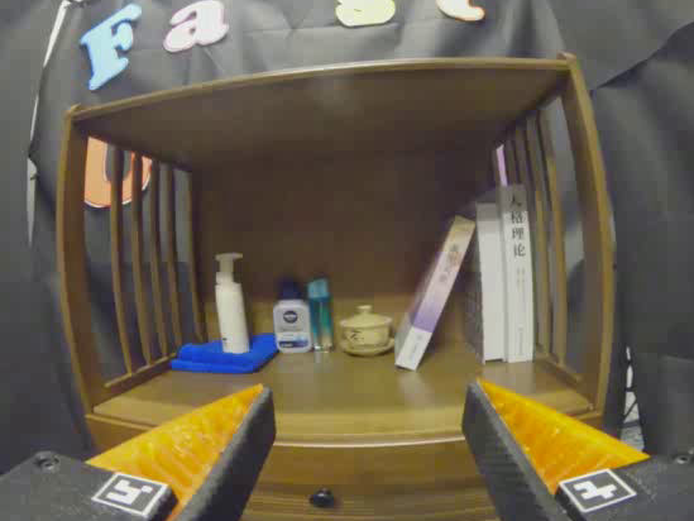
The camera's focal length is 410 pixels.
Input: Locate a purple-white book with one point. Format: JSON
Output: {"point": [434, 291]}
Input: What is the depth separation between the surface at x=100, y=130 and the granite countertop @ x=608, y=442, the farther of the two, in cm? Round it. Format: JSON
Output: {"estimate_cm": null}
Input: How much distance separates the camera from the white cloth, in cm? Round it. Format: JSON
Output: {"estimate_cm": null}
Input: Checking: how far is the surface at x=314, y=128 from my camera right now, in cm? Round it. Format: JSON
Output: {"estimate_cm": 50}
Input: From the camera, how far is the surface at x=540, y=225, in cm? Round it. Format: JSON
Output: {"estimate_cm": 45}
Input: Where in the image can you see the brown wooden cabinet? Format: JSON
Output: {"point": [335, 297]}
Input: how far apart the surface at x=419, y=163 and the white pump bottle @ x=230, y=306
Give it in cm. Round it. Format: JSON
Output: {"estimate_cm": 41}
